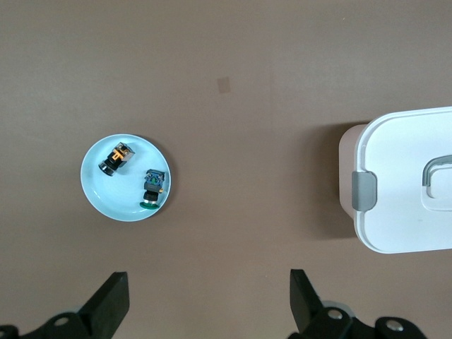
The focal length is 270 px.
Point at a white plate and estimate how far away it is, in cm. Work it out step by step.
Pixel: (115, 195)
Endpoints: (80, 177), (170, 177)
Span in the image = 170 - 80 = 90 px
True span ~ 18.5 cm
Depth = focal length * true span / span in the image = 270 * 18.5 / 90 = 55.5 cm
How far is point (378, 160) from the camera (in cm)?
43.0
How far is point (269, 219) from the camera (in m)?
0.601
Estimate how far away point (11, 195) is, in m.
0.581
